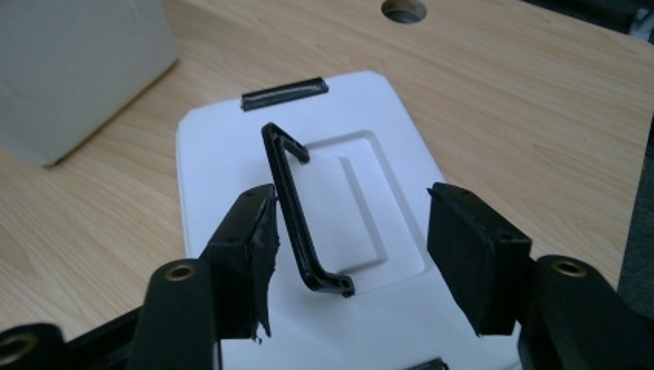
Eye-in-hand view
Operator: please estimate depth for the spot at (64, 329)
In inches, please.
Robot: About 8.1 in.
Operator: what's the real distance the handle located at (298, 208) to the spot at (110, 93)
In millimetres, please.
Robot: About 206 mm.
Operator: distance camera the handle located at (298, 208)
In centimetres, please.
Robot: About 17.5 cm.
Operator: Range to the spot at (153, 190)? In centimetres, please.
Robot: About 25.3 cm.
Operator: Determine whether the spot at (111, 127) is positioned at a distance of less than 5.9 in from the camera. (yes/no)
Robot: No.
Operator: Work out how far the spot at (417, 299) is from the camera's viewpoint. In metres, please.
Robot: About 0.191 m.
